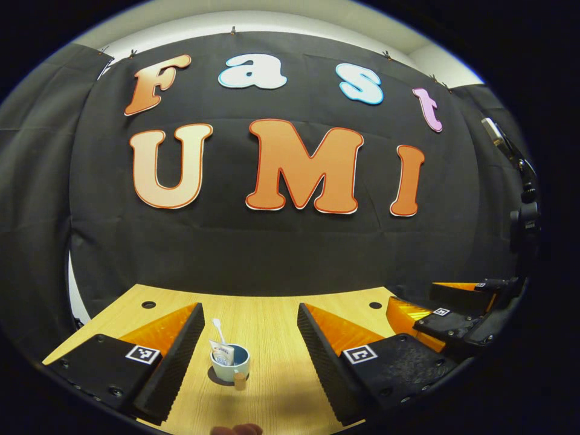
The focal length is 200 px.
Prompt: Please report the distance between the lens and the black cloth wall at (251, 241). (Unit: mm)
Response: 662

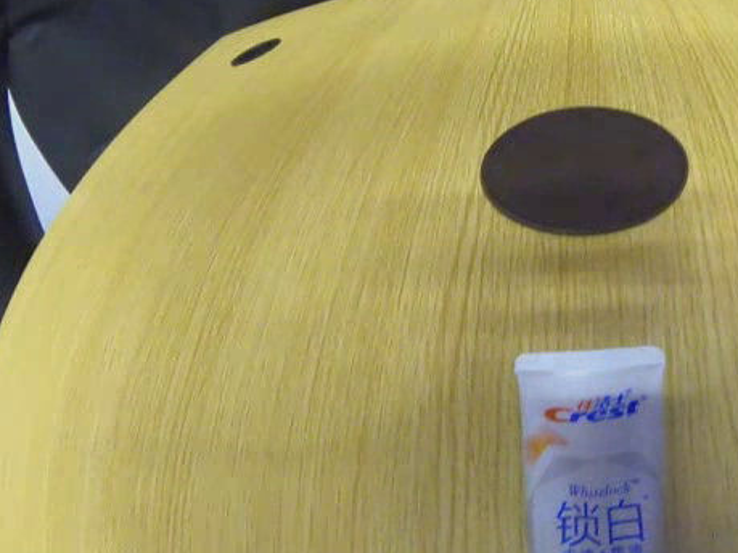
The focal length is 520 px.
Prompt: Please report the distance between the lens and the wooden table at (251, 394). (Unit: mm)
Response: 196

